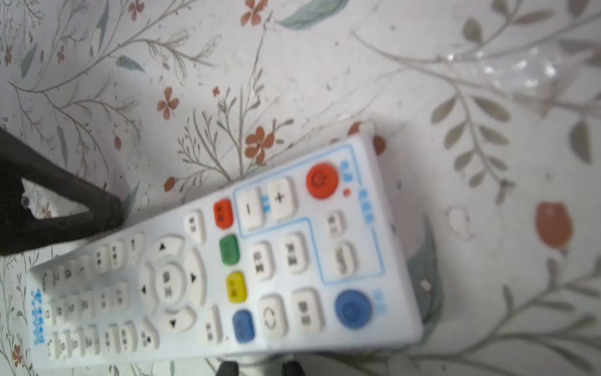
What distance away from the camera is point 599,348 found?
0.223ft

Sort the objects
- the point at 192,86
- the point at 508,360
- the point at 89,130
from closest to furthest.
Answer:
the point at 508,360
the point at 192,86
the point at 89,130

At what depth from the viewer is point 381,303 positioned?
2.80 inches

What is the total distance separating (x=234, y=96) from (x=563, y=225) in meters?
0.10

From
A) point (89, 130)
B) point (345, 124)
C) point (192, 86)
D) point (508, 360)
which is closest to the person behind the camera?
point (508, 360)

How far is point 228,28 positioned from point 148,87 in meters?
0.05

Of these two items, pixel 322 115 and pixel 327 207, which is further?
pixel 322 115

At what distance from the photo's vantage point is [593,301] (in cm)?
6.9

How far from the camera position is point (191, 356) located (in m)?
0.09

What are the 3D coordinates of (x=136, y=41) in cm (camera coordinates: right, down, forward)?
(-8.8, -7.3, 15.2)

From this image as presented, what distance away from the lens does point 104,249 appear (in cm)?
10.9

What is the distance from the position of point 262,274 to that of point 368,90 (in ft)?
0.20

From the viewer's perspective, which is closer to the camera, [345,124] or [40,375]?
[345,124]

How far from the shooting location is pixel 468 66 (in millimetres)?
85

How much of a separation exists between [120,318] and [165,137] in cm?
7.6

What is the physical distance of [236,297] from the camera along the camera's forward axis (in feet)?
0.27

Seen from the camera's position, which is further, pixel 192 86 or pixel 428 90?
pixel 192 86

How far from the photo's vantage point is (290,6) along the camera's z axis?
0.11 m

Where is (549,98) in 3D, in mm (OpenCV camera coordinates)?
(55, -19, 77)

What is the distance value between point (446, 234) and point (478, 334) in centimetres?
2.3

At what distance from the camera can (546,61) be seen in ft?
0.26

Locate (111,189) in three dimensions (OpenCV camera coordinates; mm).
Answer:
(-103, 1, 150)

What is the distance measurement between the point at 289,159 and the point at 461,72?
2.05 inches
